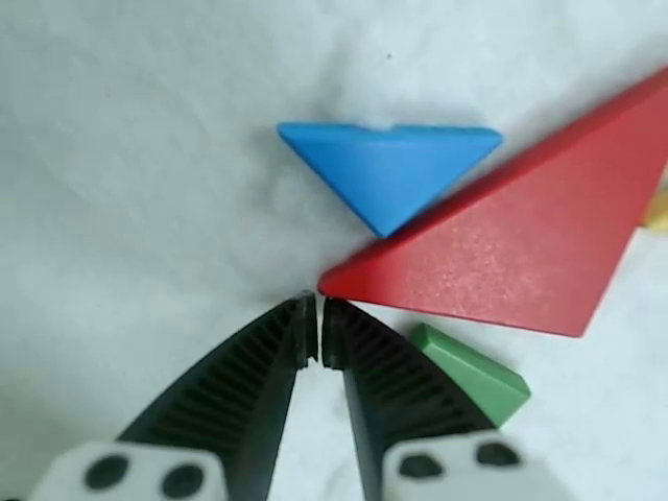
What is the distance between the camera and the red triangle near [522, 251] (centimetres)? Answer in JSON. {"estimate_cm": 11.1}
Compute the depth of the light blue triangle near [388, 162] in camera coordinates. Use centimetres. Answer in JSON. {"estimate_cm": 10.0}
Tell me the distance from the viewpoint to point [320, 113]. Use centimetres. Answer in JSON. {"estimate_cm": 10.6}
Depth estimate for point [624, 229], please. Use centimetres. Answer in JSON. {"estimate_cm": 10.9}
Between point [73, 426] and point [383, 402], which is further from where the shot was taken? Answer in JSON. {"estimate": "point [73, 426]"}
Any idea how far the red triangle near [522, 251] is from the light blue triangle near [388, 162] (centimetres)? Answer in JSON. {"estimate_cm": 3.9}
